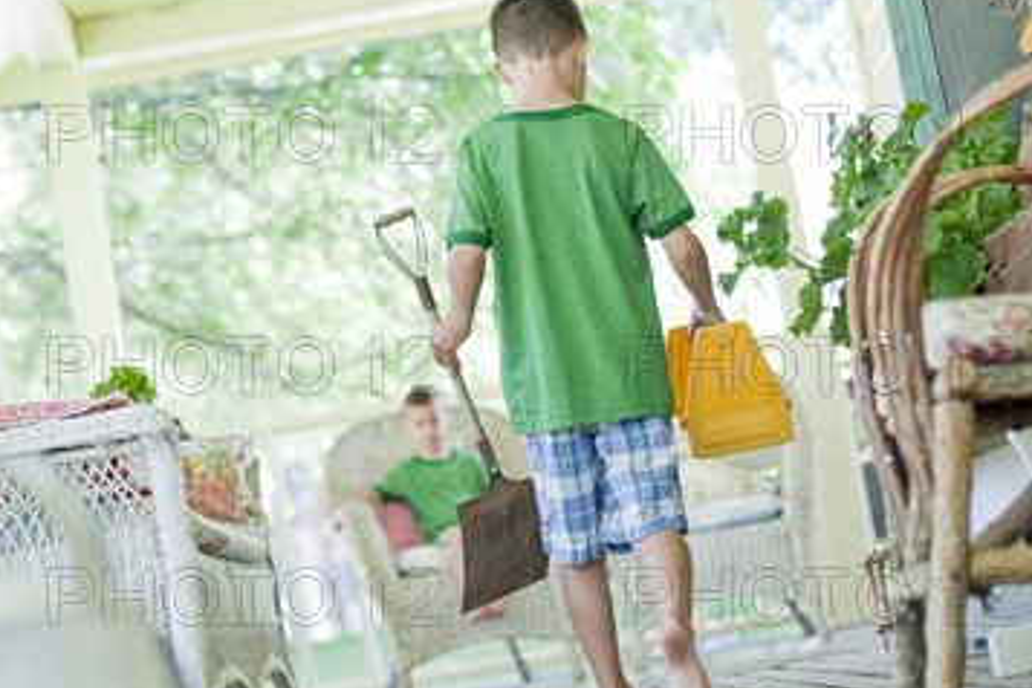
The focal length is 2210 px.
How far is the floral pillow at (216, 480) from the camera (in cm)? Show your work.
Edge pixels: (224, 435), (224, 523)
Real size ~ 15.6 cm
Apparent size = 523 - 435 = 88 px
Distance from the camera = focal length * real size / apparent size = 2210 * 15.6 / 88 = 391.8 cm
